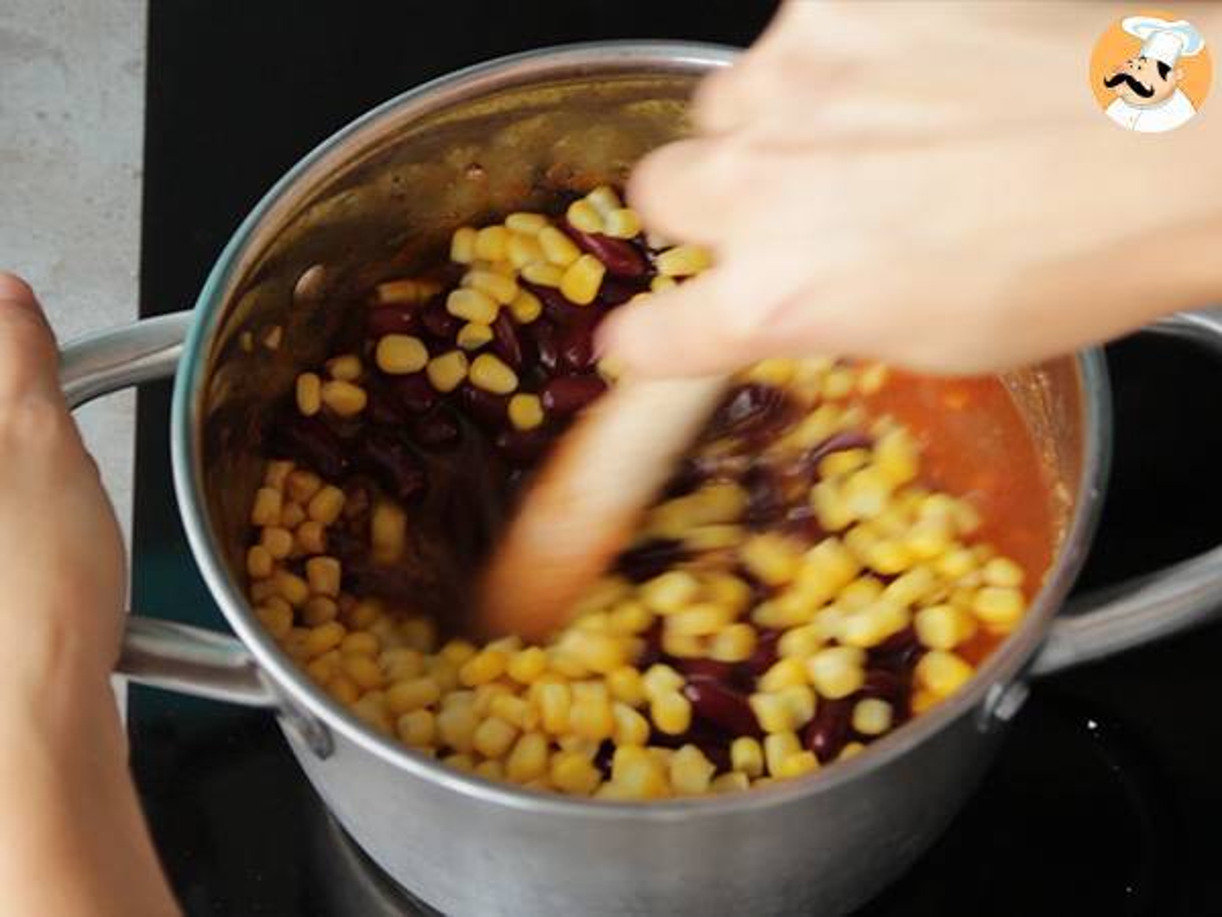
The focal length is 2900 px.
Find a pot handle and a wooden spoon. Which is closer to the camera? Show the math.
Pot handle: at (145, 634), depth ≈ 59.6 cm
Wooden spoon: at (589, 502), depth ≈ 67.1 cm
Depths: 59.6 < 67.1
Closer to the camera: pot handle
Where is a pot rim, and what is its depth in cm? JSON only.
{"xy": [506, 791], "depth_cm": 56.1}
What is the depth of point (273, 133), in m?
0.788
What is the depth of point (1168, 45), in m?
0.582
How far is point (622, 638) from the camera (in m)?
0.667
